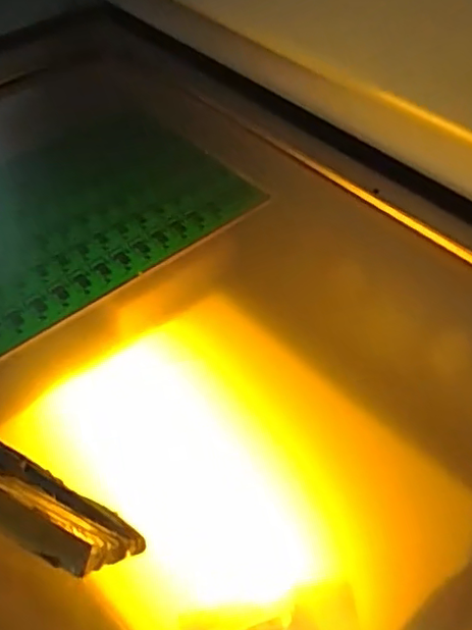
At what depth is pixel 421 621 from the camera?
80.3 centimetres

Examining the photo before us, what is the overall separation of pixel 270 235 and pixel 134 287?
9.71 inches

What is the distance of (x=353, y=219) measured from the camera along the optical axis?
37.90 inches

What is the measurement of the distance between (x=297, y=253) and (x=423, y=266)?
0.690ft

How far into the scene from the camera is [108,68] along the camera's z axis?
3.385ft

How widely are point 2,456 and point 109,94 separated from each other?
0.65m

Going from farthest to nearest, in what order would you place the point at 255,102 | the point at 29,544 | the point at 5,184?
the point at 255,102 → the point at 5,184 → the point at 29,544

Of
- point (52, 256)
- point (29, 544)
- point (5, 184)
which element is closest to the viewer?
point (29, 544)

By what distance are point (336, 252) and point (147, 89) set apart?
418 mm

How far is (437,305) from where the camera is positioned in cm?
92.6

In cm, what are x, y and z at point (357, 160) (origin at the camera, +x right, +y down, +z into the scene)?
(18.1, -23.2, 94.4)

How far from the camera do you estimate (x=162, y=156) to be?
96.6 cm

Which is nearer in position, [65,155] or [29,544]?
[29,544]

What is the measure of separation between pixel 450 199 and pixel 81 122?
0.58 meters

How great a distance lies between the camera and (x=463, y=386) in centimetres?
94.1

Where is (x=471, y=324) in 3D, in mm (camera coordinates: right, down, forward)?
(329, 12, 907)

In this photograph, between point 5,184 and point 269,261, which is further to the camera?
point 269,261

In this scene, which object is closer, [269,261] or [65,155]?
[65,155]

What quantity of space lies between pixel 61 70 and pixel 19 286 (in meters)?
0.44

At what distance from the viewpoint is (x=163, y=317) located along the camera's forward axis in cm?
99.9

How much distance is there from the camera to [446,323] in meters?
0.93

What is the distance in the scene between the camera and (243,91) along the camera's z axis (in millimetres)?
1024

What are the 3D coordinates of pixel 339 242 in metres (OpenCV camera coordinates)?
(0.162, -0.115, 0.992)
